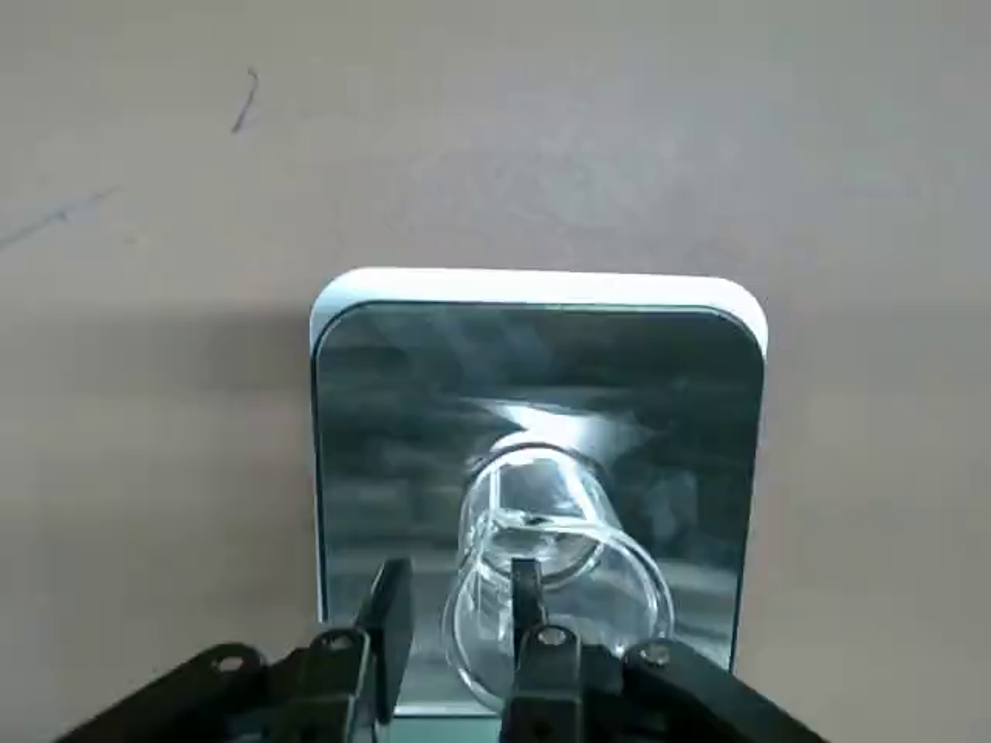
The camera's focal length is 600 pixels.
**Question:** In gripper-forward terms, how far away is the small measuring cup at (544, 542) from the tips? No need to be exact.
**Answer:** 13 mm.

**Question:** Relative to the hand, does the small measuring cup at (544, 542) fall on the left or right?
**Answer:** Right.

